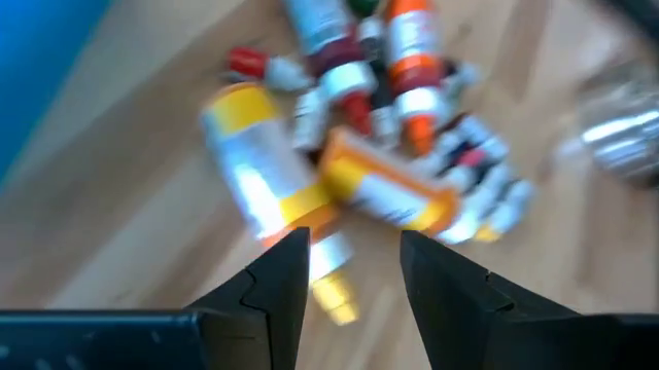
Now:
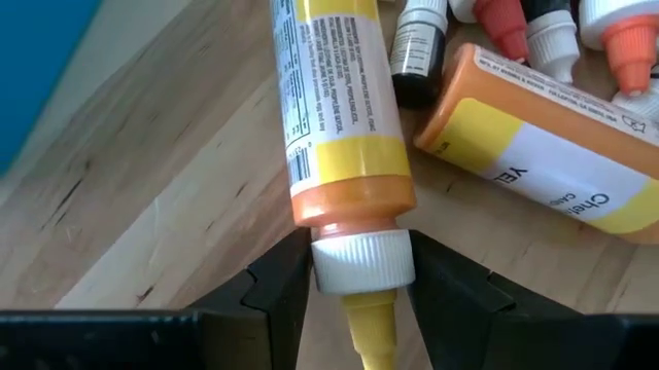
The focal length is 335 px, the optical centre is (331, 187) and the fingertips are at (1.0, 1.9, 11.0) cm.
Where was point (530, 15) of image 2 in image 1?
[371, 108]
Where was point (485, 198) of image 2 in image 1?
[351, 217]
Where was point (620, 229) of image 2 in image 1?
[421, 227]
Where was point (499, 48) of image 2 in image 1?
[356, 125]
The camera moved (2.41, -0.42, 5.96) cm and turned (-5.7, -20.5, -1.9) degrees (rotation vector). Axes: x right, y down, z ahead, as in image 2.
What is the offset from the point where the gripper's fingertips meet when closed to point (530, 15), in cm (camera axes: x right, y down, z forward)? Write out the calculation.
In image 1: (371, 108)
Lens distortion: small
Without the rotation = (371, 108) rotated by (5.7, 20.5, 1.9) degrees = (511, 63)
Parallax in y = 63 - 15 = 48 px
Pixels from centre = 63 - 187 = -124 px
Depth = (focal length · move down - pixels from centre · move ahead) / parallax = (335 · (-0.42) - (-124) · 5.96) / 48 = (-140.7 - (-739.04)) / 48 = 598.34 / 48 = 12.5 cm
Right of the camera = (x - centre x) · depth / focal length = (530 - 331) · 12.5 / 335 = 7.4 cm
Down from the camera = (y - centre y) · depth / focal length = (15 - 187) · 12.5 / 335 = -6.4 cm
From the fingertips = (right, down, depth) - fingertips = (7.4, -6.4, 12.5) - (1.0, 1.9, 11.0) = (6.4, -8.3, 1.5) cm
Would closing now pinch that exact spot? no
